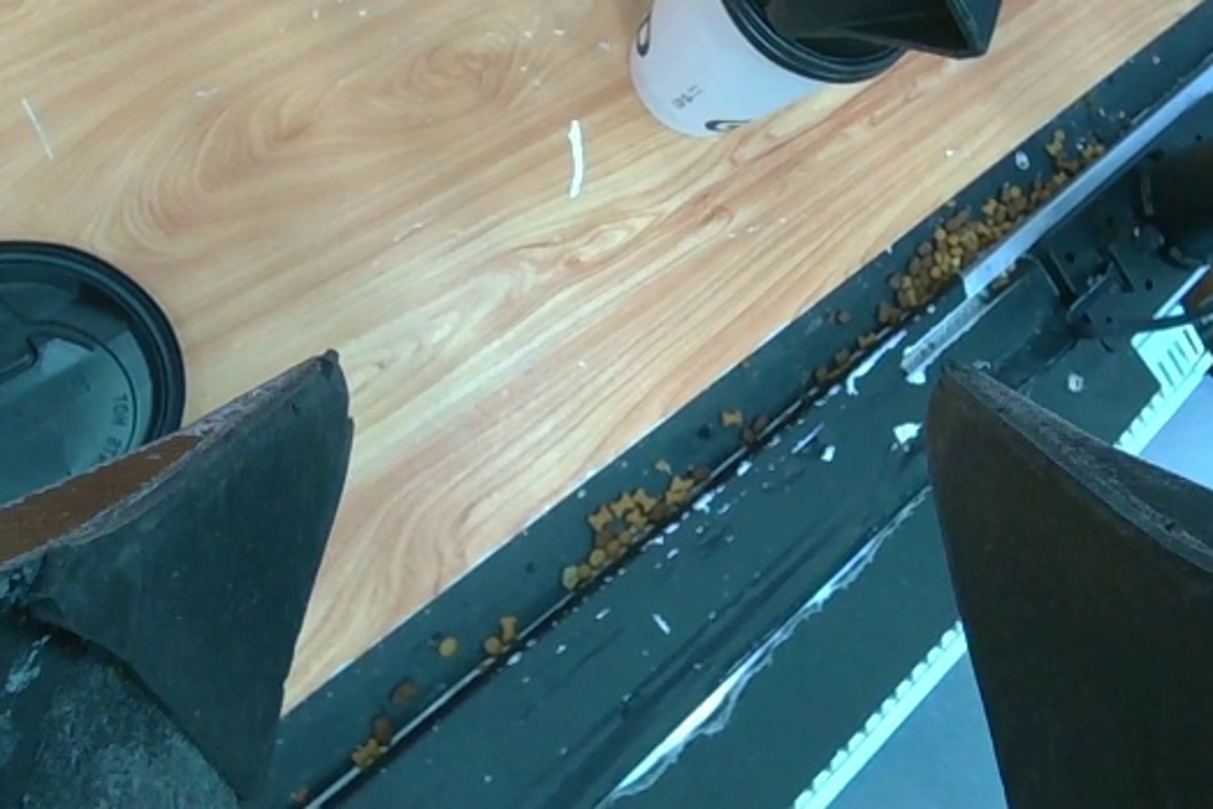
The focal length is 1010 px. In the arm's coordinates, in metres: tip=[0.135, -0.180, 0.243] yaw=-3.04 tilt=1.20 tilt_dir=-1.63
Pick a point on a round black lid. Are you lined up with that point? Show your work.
Round black lid: at (3, 362)
Spot straight below the gripper: (380, 474)
Offset right in the picture ≈ -0.118 m
Offset up in the picture ≈ 0.027 m
Picture right, in the arm's axes = (cos(yaw), sin(yaw)) = (cos(-3.04), sin(-3.04)) = (-0.995, -0.101)
Picture up, in the arm's axes = (-sin(yaw), cos(yaw)) = (0.101, -0.995)
Move = offset right × picture right + offset up × picture up = -0.118 × (-0.995, -0.101) + 0.027 × (0.101, -0.995) = (0.120, -0.015) m
Target = tip + move = (0.135, -0.180) + (0.120, -0.015) = (0.255, -0.195) m
Length of the move = √(0.120² + (-0.015)²) = 0.121 m
Lined up (within 0.02 m)? 0.121 ≥ 0.02, so no
